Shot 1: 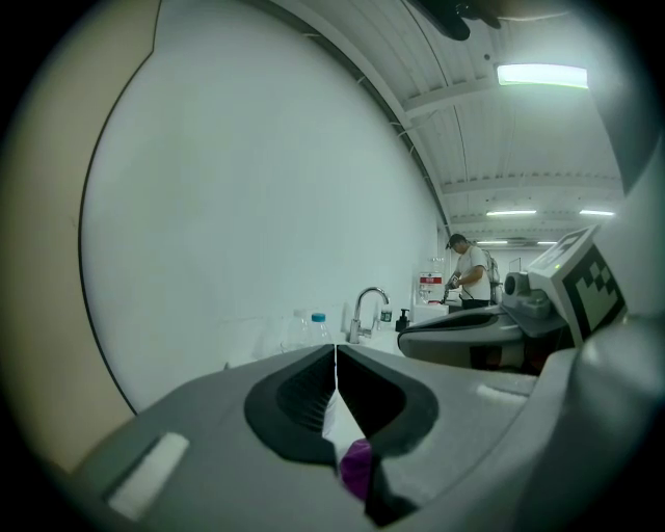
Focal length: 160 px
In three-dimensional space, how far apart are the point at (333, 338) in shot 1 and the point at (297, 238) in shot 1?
45.3 cm.
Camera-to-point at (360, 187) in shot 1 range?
84.1 cm.
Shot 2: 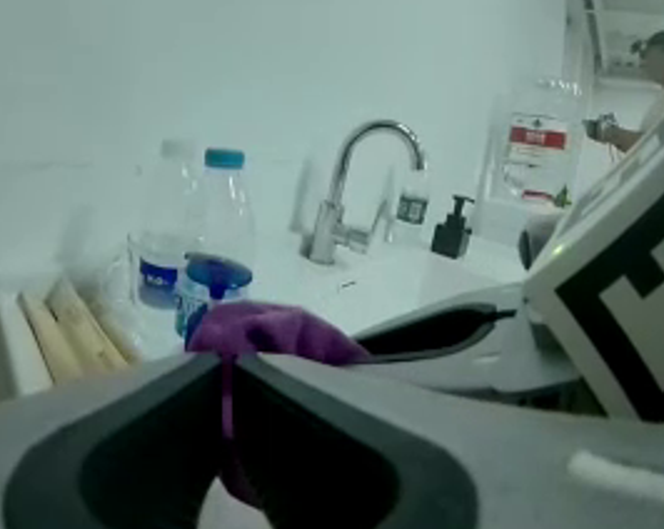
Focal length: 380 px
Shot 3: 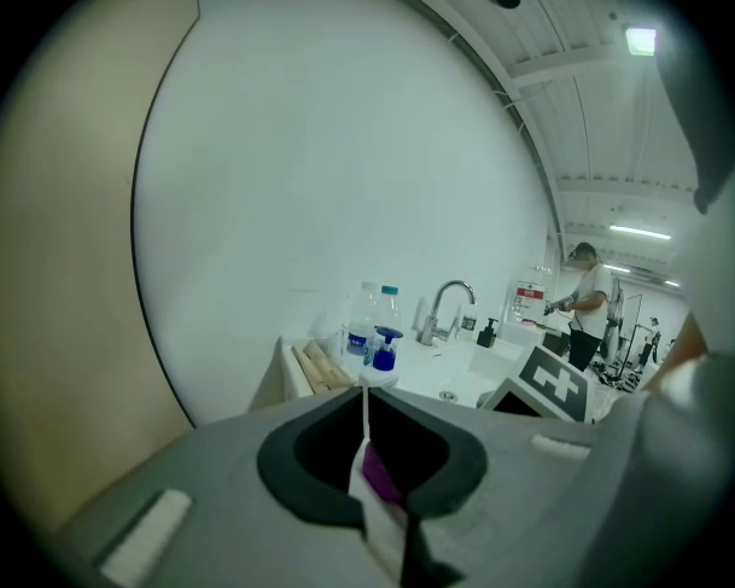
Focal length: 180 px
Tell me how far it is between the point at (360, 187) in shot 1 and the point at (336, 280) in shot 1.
55.6 cm.
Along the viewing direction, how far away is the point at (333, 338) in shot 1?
66.1 cm.
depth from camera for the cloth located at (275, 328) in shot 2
18.8 cm.
